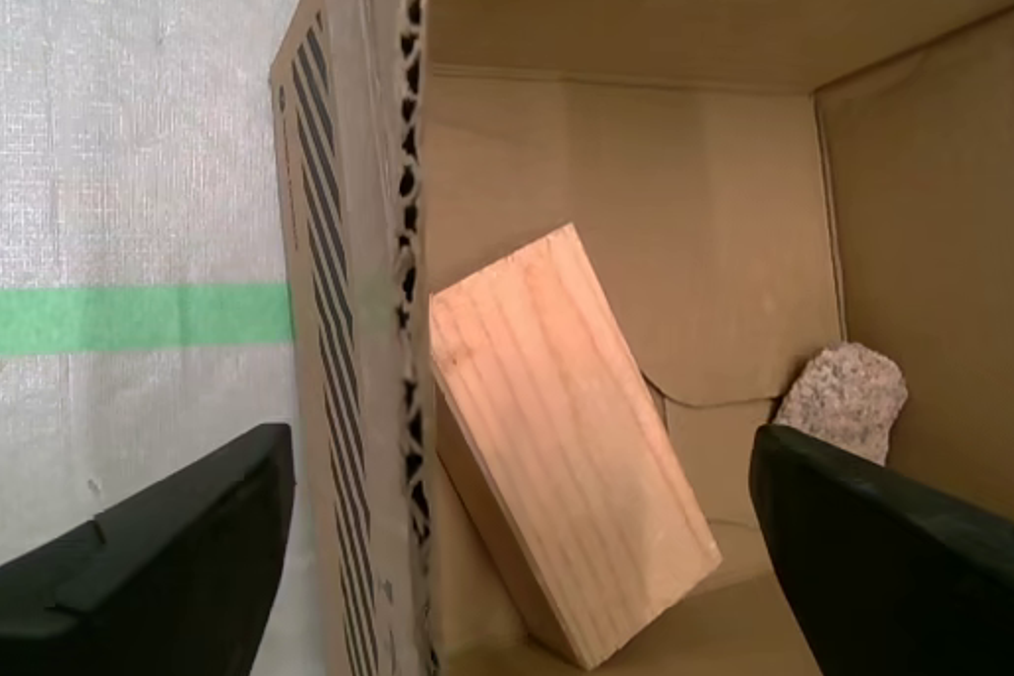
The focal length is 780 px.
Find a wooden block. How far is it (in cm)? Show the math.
Position in the image: (554, 442)
Endpoints: (476, 274), (639, 629)
Apparent size = √((639 − 476)² + (629 − 274)²) = 391 px
Actual size ≈ 11.3 cm
Depth = focal length × actual size ÷ apparent size = 780 × 11.3 ÷ 391 = 22.5 cm
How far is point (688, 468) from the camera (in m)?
0.273
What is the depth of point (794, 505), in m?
0.093
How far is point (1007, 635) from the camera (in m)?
0.064
